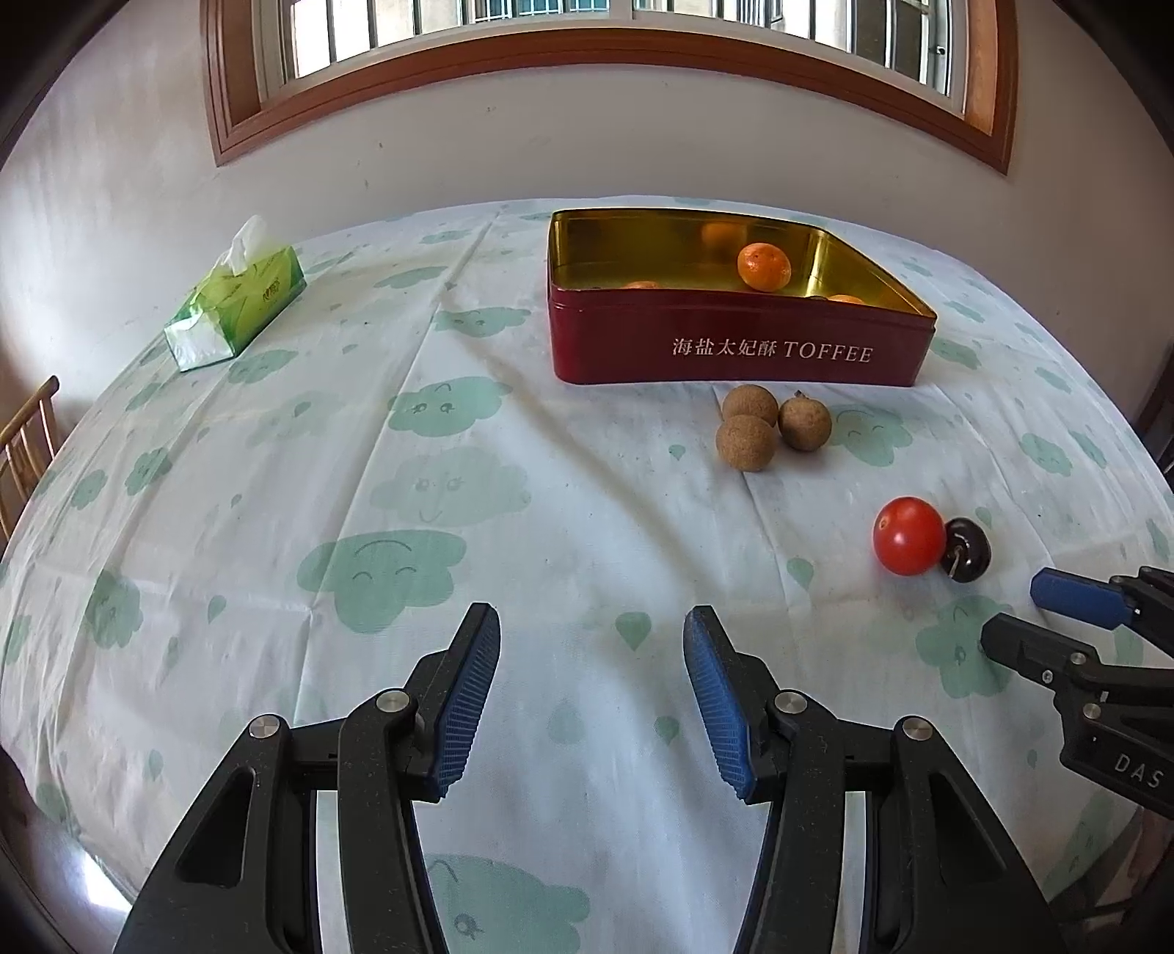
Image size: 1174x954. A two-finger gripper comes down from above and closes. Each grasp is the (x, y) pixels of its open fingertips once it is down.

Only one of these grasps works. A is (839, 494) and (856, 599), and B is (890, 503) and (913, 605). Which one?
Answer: B

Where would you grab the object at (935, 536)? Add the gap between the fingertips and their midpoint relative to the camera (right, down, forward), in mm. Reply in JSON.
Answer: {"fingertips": [[854, 506], [944, 594]], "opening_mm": 53, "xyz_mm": [122, 21, 147]}

